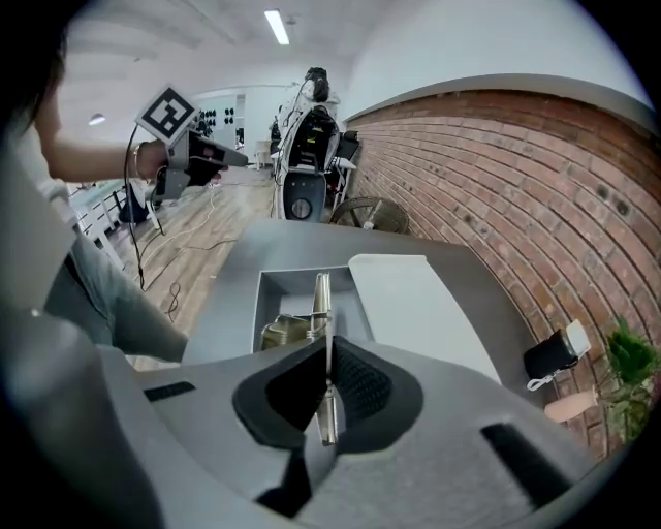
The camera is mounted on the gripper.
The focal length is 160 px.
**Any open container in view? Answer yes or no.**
Yes.

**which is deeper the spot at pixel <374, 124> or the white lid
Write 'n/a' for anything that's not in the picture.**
The spot at pixel <374, 124>.

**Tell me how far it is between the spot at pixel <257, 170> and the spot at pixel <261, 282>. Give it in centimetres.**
About 415.6 centimetres.

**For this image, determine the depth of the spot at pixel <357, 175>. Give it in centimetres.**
About 213.1 centimetres.

